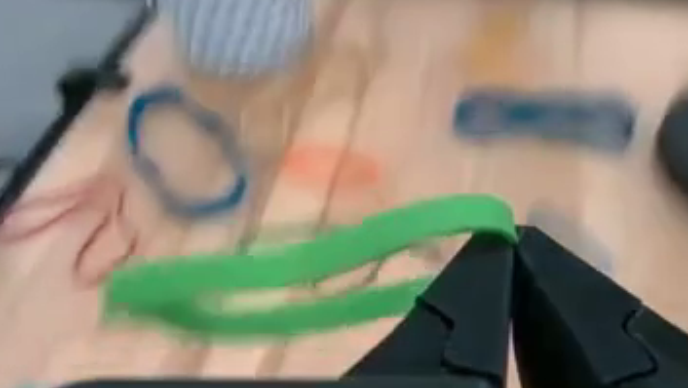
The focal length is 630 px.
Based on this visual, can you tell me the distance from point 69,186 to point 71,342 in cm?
13.5

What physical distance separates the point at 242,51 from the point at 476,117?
0.209m

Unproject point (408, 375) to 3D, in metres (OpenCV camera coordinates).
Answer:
(0.006, 0.017, 0.060)

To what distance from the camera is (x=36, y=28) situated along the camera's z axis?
7.269 feet

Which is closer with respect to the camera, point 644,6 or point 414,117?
point 414,117

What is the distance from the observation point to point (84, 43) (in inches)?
84.43

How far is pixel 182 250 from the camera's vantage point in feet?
1.526

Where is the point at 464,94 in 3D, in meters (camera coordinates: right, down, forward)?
(0.107, -0.088, 0.545)

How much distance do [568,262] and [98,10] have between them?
2431 millimetres

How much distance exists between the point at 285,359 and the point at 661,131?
0.330 meters

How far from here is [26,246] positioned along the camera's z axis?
1.577ft

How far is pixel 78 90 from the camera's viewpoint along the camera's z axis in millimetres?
585

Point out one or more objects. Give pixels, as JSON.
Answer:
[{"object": "green rubber band", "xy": [305, 271]}]

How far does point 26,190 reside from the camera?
514 mm

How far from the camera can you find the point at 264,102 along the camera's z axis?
1.826 feet

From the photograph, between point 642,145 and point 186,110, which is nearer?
point 642,145

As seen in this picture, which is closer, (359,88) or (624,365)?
(624,365)

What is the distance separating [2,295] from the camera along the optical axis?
45.6 cm
